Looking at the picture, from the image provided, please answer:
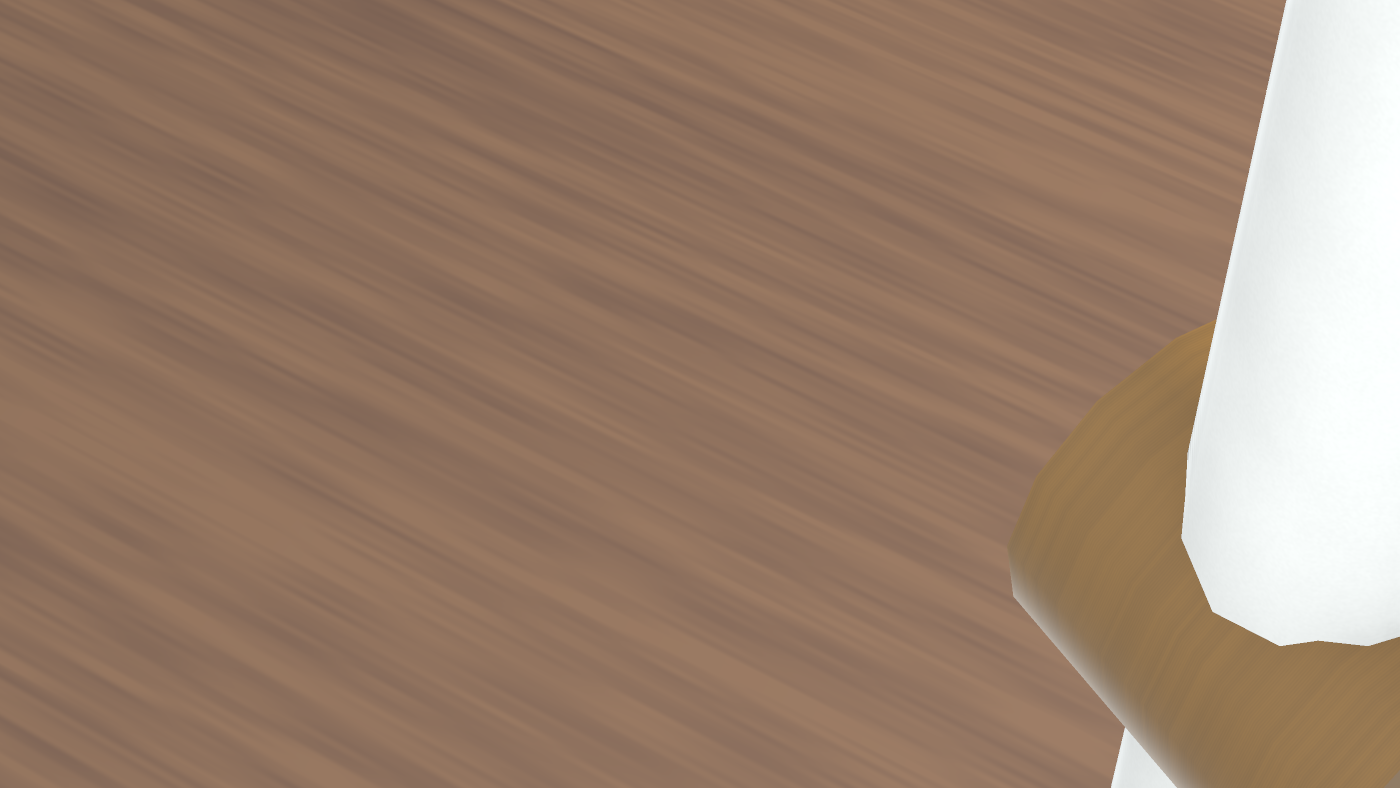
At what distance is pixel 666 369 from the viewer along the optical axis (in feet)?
2.533

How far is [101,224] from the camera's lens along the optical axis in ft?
2.621

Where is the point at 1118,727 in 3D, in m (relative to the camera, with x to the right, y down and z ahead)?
(0.095, 0.076, 0.704)

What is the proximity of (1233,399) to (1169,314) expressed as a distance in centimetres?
32.3

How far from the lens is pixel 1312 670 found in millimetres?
487

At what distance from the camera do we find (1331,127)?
0.417 m

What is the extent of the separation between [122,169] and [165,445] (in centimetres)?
9.7

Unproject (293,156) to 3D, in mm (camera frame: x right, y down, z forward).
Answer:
(-107, -63, 818)

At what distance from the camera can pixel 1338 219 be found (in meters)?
0.426

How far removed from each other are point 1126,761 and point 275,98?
36.4 centimetres

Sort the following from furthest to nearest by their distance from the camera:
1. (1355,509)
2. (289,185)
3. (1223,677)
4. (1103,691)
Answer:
(289,185), (1103,691), (1223,677), (1355,509)

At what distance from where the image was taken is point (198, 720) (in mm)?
697

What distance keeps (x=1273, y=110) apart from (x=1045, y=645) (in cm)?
30.0

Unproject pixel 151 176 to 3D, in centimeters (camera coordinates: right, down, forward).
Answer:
(-14.4, -5.7, 81.1)

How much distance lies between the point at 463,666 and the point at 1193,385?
24.7 cm

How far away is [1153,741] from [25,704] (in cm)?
29.0

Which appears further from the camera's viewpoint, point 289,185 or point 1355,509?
point 289,185

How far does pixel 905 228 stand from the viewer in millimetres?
808

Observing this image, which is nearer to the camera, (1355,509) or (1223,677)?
(1355,509)

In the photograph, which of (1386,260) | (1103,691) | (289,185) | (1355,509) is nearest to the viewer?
(1386,260)

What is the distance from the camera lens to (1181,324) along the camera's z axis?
788 mm

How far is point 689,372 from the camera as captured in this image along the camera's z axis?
77.2cm
